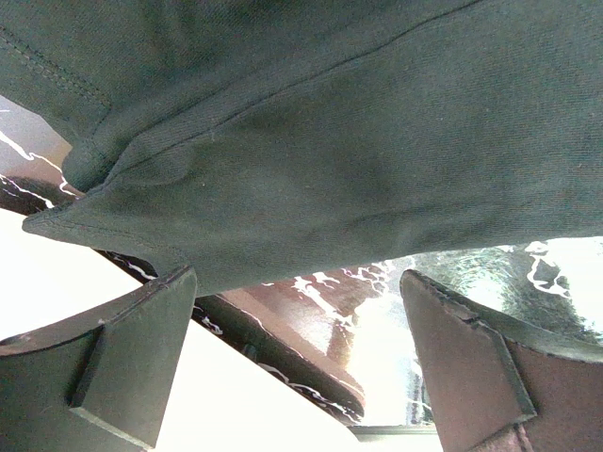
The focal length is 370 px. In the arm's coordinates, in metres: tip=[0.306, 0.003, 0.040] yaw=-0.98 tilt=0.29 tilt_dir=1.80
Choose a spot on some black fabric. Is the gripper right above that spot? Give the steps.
Black fabric: pixel (262, 140)
Spot straight below the gripper: (312, 237)
Error right in the image ≈ -0.017 m
Error up in the image ≈ 0.052 m
Image right, in the arm's axes = (cos(yaw), sin(yaw)) = (cos(-0.98), sin(-0.98)) = (0.557, -0.830)
Image up, in the arm's axes = (-sin(yaw), cos(yaw)) = (0.830, 0.557)
Move = error right * image right + error up * image up = -0.017 * (0.557, -0.830) + 0.052 * (0.830, 0.557) = (0.034, 0.043) m
Goal = tip + move = (0.306, 0.003) + (0.034, 0.043) = (0.340, 0.046) m
Distance to move = sqrt(0.034^2 + 0.043^2) = 0.055 m
Lined up (within 0.02 m)? 0.055 >= 0.02, so no
